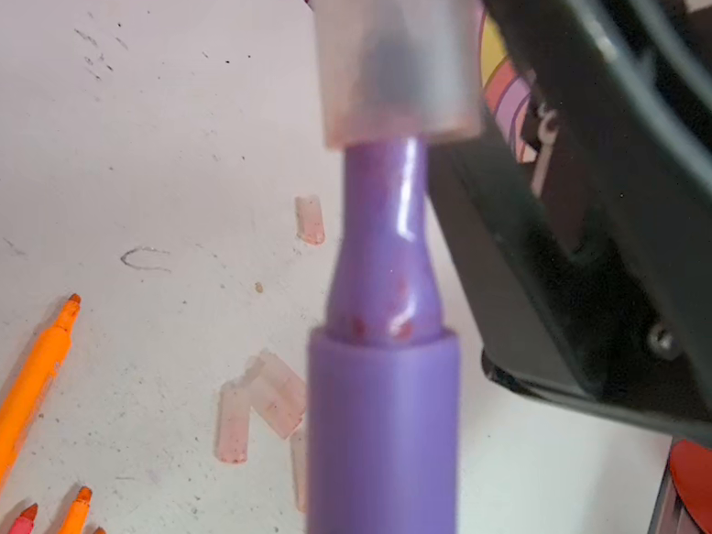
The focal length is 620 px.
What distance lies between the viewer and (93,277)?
353mm

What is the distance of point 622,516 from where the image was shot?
1.609 ft

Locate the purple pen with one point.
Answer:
(378, 467)

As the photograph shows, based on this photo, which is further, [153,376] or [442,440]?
[153,376]

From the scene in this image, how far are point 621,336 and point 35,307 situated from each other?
0.31 m

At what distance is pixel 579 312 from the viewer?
3.54 inches

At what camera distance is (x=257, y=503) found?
33.1cm

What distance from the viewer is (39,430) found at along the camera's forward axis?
292 mm

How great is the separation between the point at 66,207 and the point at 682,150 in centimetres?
37.1

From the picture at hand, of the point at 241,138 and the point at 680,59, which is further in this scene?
the point at 241,138

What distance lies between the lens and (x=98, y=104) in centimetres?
43.0

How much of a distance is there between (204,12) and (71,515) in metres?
0.44

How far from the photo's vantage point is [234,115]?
0.51 meters

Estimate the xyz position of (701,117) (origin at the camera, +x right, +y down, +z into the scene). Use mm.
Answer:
(33, -14, 58)

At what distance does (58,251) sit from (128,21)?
23.5 cm

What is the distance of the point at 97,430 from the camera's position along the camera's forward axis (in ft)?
1.00

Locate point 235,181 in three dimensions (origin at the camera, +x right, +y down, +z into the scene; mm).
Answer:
(-90, -61, 463)

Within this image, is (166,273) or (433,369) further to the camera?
(166,273)
